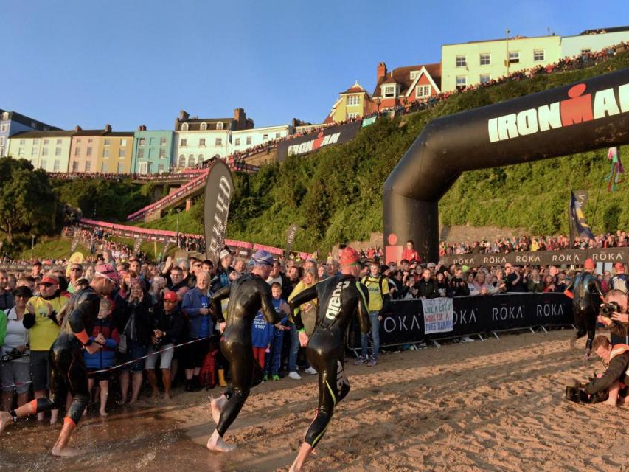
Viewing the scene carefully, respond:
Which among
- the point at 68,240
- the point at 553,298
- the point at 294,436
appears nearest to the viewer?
the point at 294,436

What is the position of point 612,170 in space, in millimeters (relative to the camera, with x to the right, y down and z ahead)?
(12964, -2842, 20567)

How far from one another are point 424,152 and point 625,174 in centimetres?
1692

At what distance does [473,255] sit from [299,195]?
60.5 ft

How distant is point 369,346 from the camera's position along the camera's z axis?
10.0 meters

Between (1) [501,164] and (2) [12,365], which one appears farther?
(1) [501,164]

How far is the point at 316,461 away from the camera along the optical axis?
4.49 meters

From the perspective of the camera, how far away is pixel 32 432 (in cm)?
523

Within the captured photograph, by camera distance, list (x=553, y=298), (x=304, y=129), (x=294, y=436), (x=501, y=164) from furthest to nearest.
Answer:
1. (x=304, y=129)
2. (x=553, y=298)
3. (x=501, y=164)
4. (x=294, y=436)

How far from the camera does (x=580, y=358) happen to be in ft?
32.1

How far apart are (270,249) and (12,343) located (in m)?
25.5

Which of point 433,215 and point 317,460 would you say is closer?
point 317,460

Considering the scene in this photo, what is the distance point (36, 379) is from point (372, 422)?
163 inches

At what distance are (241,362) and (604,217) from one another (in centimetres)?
2232

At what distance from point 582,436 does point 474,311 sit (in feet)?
24.3

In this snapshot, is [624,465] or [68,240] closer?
[624,465]

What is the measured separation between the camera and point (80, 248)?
4234 cm

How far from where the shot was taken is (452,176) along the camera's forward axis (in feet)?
40.0

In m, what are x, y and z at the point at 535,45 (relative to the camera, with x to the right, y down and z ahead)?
(20.89, -18.01, 44.53)

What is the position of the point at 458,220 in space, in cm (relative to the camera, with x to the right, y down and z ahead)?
(831, -92, 2721)

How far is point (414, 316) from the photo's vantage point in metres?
10.9

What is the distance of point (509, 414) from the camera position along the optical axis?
19.6ft

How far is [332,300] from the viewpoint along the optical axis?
462 cm
